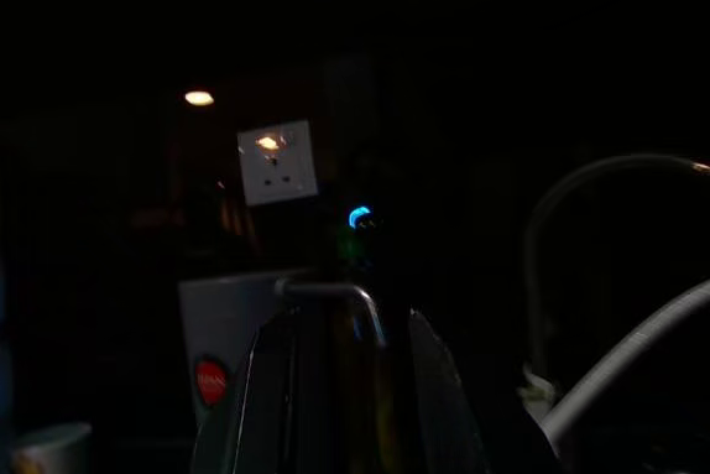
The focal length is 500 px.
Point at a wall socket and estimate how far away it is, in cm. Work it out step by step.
Pixel: (278, 162)
Edge pixels: (271, 127), (282, 200)
Apparent size = sqrt((282 - 271)^2 + (200 - 127)^2) = 74 px
Physical size ≈ 8.1 cm
Distance from the camera = focal length * physical size / apparent size = 500 * 8.1 / 74 = 54.7 cm
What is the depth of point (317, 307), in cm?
42.0
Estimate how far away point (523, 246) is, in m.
0.427
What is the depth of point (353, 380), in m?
0.442
